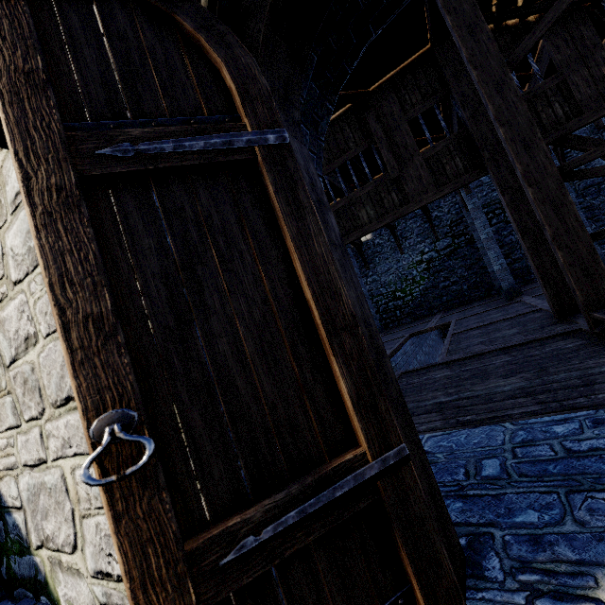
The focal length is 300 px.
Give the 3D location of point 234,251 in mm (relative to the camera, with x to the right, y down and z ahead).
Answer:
(-216, -161, 965)

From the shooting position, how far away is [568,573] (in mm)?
1170

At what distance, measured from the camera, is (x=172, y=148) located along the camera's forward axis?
3.07 feet

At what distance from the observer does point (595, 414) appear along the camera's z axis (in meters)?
2.13

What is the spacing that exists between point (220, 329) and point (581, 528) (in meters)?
1.78

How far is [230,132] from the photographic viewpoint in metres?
1.01

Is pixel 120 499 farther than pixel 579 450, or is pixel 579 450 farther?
pixel 579 450

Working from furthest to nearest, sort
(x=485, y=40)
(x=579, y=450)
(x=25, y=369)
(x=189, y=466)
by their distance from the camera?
1. (x=485, y=40)
2. (x=25, y=369)
3. (x=579, y=450)
4. (x=189, y=466)

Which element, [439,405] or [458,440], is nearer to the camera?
[458,440]

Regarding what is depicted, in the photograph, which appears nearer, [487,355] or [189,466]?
[189,466]

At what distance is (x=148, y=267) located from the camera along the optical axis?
873mm

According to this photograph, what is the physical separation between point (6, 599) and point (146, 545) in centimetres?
344

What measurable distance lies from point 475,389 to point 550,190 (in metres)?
2.71

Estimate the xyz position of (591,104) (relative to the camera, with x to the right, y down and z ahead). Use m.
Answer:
(4.89, -3.35, 5.12)

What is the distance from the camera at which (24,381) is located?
220cm

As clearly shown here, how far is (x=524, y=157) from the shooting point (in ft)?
12.9

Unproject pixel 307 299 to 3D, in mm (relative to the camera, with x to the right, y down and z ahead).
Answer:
(17, -11, 996)

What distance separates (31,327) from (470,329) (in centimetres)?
824

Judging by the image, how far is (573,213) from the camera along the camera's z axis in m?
3.75

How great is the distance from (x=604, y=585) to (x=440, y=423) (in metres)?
1.89

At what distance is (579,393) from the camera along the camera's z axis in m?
2.57

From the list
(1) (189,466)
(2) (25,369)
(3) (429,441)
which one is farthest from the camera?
(3) (429,441)

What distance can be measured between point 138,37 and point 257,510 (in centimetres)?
153
